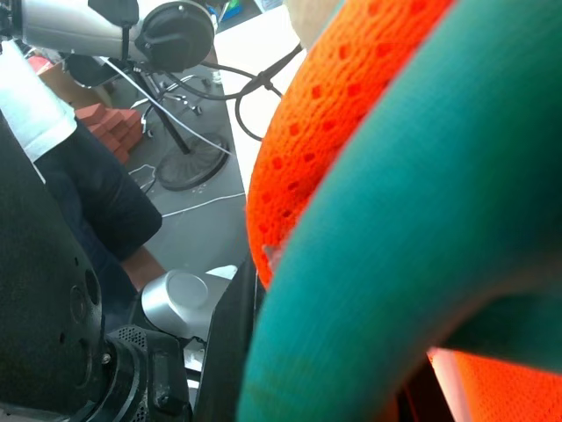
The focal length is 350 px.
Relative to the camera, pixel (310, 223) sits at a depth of 6 cm.
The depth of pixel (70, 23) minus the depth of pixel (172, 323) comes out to -13 cm.
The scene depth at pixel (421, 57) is 5 cm.
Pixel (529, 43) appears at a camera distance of 4 cm.
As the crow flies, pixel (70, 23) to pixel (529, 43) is 34 cm.
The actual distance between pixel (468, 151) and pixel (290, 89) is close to 3 cm.
